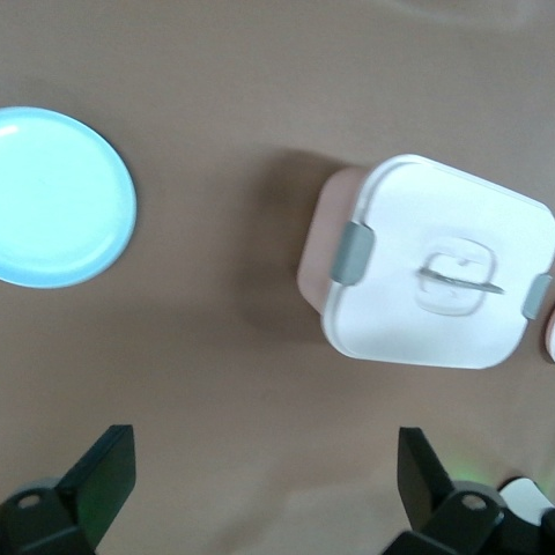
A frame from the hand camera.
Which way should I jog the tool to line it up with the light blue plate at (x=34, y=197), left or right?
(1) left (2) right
(1)
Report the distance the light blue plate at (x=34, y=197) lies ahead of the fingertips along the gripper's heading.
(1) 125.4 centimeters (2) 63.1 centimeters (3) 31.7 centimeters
(3)
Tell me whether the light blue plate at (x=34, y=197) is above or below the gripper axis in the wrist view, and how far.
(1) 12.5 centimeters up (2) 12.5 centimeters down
(1)
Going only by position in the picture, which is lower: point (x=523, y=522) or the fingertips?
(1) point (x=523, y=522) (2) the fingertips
(1)
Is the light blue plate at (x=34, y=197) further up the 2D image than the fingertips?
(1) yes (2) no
(1)
